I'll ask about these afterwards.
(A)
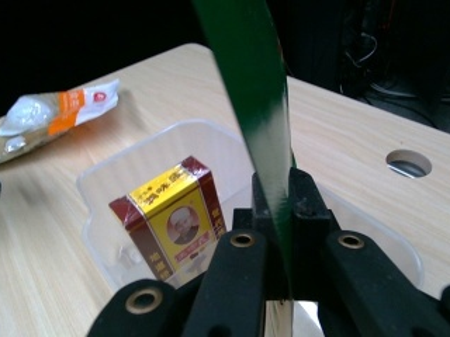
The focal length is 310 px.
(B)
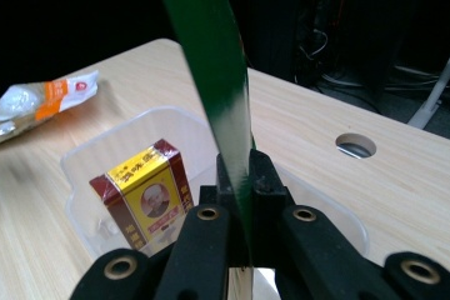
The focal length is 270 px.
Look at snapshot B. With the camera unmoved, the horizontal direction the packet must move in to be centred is right.
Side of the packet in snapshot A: left.
